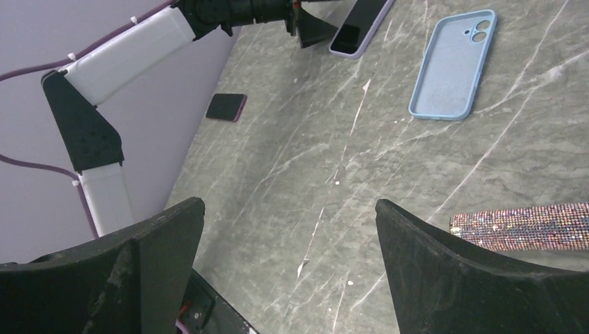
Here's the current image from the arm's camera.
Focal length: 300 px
1. What's the camera depth reading for the lilac case seen at x=354, y=56? Answer in a sentence.
From where the picture was taken, the lilac case seen at x=354, y=56 is about 51.8 cm away.
2. Measured only along the gripper's pointing direction, how far away from the fingertips is the light blue case seen at x=449, y=76? Answer in a sentence.
The gripper's remaining advance to be level with the light blue case seen at x=449, y=76 is 26.0 cm.
3. The lilac case seen at x=354, y=56, left of the hand or right of it? Answer in a sentence.
To line up with the lilac case seen at x=354, y=56, the gripper must shift right.
4. hmm, the light blue case seen at x=449, y=76... left of my hand or right? Answer in a sentence.
With respect to the fingers, the light blue case seen at x=449, y=76 is located on the right.
